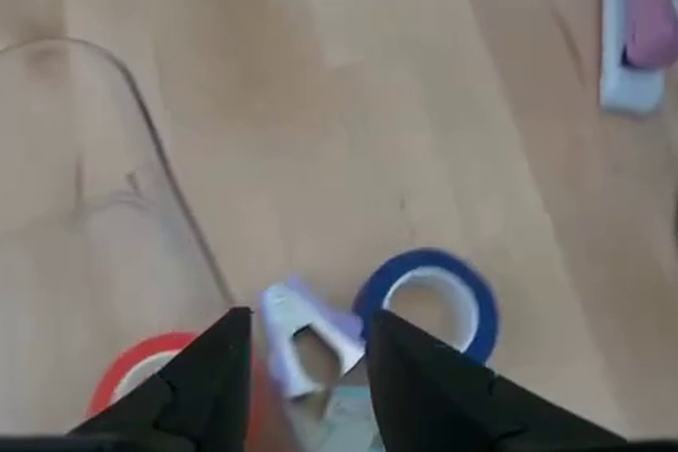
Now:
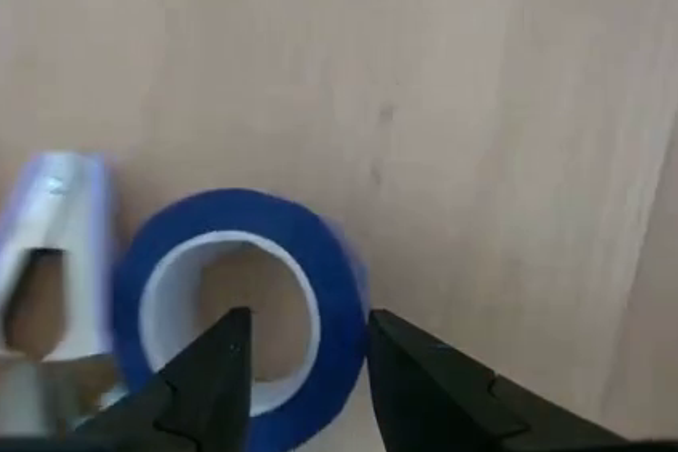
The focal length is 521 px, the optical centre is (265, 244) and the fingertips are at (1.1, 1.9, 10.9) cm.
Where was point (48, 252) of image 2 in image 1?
[301, 330]
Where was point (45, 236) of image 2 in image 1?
[294, 323]
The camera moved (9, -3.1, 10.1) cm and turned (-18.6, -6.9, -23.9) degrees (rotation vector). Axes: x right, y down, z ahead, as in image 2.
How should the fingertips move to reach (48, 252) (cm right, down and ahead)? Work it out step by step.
Same point in image 1: (301, 330)
Lens distortion: small
Without the rotation = (301, 330) rotated by (18.6, 6.9, 23.9) degrees = (360, 185)
Disparity in x = 360 − 48 = 312 px
Pixels from centre = 360 − 265 = 95 px
Depth = (focal length × move right − pixels from centre × move ahead) / disparity = (521 × 9 − 95 × 10.1) / 312 = (4689 − 959.5) / 312 = 3729.5 / 312 = 12.0 cm
Right of the camera = (x − centre x) × depth / focal length = (48 − 265) × 12.0 / 521 = -5.0 cm
Down from the camera = (y − centre y) × depth / focal length = (252 − 244) × 12.0 / 521 = 0.2 cm
Offset = (right, down, depth) − fingertips = (-5.0, 0.2, 12.0) − (1.1, 1.9, 10.9) = (-6.1, -1.7, 1.1) cm
Between the fingers? no
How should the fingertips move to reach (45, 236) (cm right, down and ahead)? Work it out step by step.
Same point in image 1: (294, 323)
Lens distortion: small
Without the rotation = (294, 323) rotated by (18.6, 6.9, 23.9) degrees = (357, 175)
Disparity in x = 357 − 45 = 312 px
Pixels from centre = 357 − 265 = 92 px
Depth = (focal length × move right − pixels from centre × move ahead) / disparity = (521 × 9 − 92 × 10.1) / 312 = (4689 − 929.2) / 312 = 3759.8 / 312 = 12.1 cm
Right of the camera = (x − centre x) × depth / focal length = (45 − 265) × 12.1 / 521 = -5.1 cm
Down from the camera = (y − centre y) × depth / focal length = (236 − 244) × 12.1 / 521 = -0.2 cm
Offset = (right, down, depth) − fingertips = (-5.1, -0.2, 12.1) − (1.1, 1.9, 10.9) = (-6.2, -2.1, 1.2) cm
Between the fingers? no
